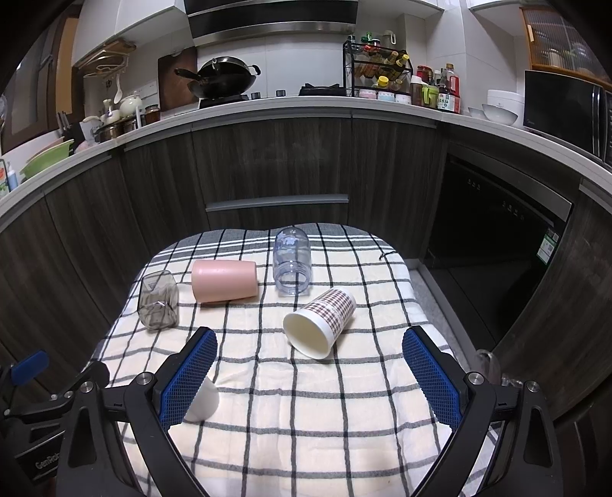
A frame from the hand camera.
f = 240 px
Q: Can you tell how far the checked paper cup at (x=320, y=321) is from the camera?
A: Estimated at 26.8 cm.
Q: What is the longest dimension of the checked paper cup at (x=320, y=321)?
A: Maybe 10.1 cm.
